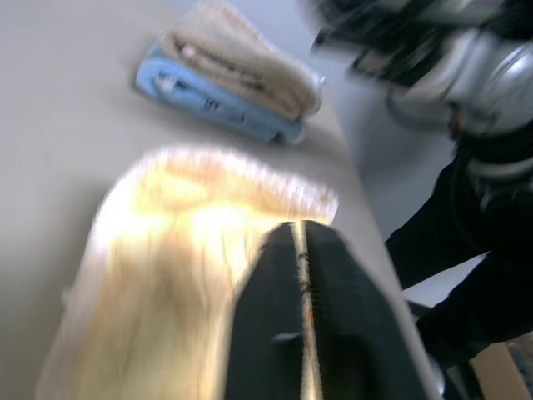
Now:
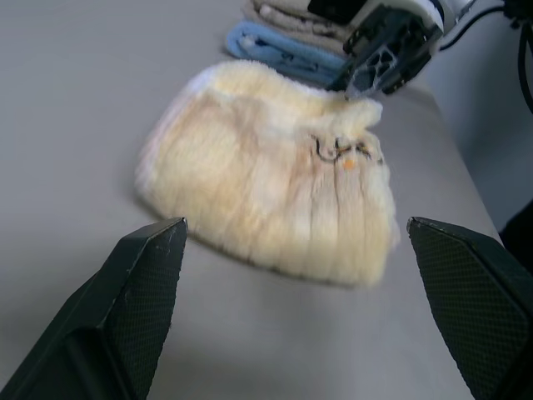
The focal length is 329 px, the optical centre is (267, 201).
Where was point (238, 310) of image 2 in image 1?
out of view
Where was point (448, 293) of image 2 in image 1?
on the gripper
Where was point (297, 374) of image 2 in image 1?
out of view
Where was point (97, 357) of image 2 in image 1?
on the gripper
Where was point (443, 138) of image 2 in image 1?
[361, 204]
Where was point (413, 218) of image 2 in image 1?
on the gripper
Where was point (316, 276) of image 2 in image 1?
out of view
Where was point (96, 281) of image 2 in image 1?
on the gripper
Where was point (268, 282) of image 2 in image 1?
out of view
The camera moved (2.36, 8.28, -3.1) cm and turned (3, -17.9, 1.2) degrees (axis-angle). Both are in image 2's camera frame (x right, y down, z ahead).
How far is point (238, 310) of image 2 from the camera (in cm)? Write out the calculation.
In image 1: out of view, so can't triangulate
Estimated depth ≈ 13.1 cm
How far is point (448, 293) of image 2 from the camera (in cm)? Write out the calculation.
In image 1: it moves with the camera, so can't triangulate
Estimated depth ≈ 8.1 cm
